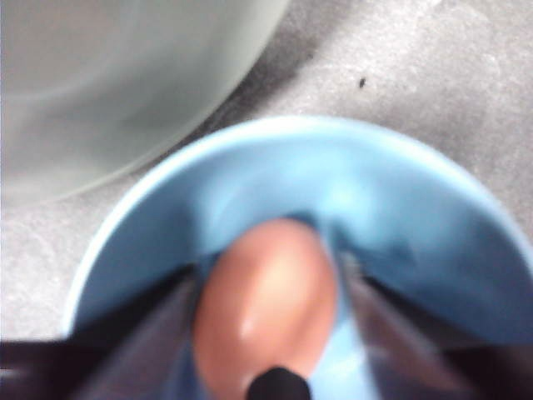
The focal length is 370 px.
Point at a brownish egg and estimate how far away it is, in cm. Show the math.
Position in the image: (266, 300)
Opposite edges: (265, 222), (265, 369)
Span in the image = 369 - 222 = 147 px
True span ≈ 4.2 cm
Distance = focal length · true span / span in the image = 370 · 4.2 / 147 = 10.6 cm
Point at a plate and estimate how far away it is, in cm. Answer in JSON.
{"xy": [375, 208], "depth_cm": 12.1}
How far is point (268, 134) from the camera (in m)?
0.10
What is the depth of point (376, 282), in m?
0.11
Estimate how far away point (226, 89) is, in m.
0.12
